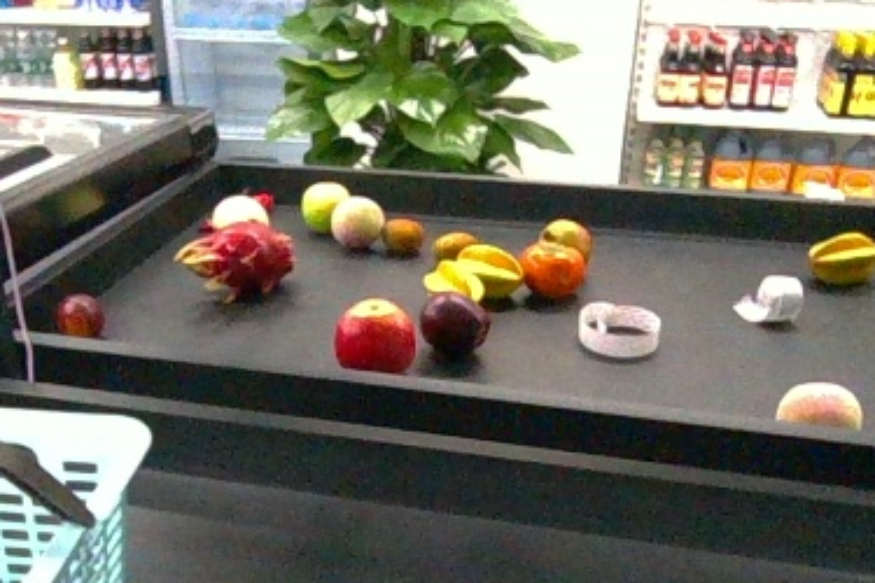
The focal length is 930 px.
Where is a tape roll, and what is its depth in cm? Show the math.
Location: (619, 329)
Opposite edges: (576, 327), (660, 339)
Size in the image = √((660 − 576)² + (339 − 327)²) = 85 px
True size ≈ 9.7 cm
Depth = focal length × true size / size in the image = 930 × 9.7 / 85 = 106.1 cm
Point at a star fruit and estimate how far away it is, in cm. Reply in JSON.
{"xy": [848, 260], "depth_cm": 121.7}
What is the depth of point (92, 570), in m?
0.546
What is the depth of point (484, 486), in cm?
81.3
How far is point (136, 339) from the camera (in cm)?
111.1
